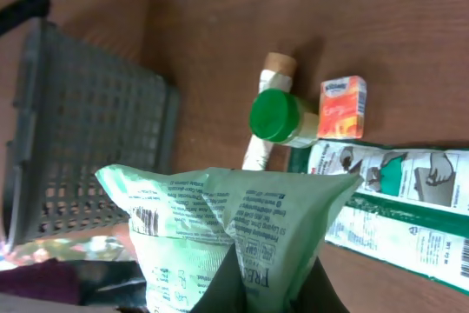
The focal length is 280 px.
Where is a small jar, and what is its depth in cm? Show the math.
Position in the image: (283, 122)
Endpoints: (252, 110), (317, 126)
Size in the image = sqrt((317 - 252)^2 + (126 - 110)^2) = 67 px
Real size ≈ 8.7 cm
Depth = focal length * real size / size in the image = 280 * 8.7 / 67 = 36.4 cm
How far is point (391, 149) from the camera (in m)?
0.321
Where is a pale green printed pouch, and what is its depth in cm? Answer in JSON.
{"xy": [201, 209], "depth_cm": 10.1}
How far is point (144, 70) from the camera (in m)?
0.626
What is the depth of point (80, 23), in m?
0.796
